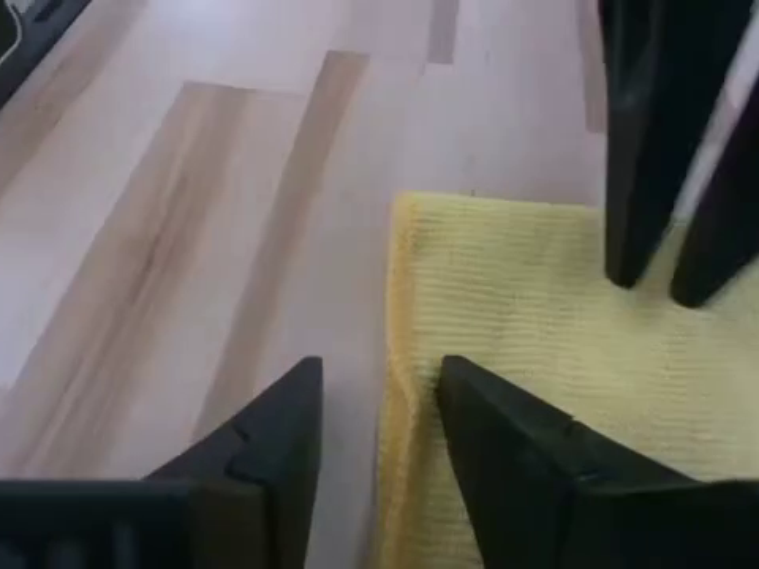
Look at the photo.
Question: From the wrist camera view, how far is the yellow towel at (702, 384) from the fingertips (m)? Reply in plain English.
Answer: It measures 0.069 metres.

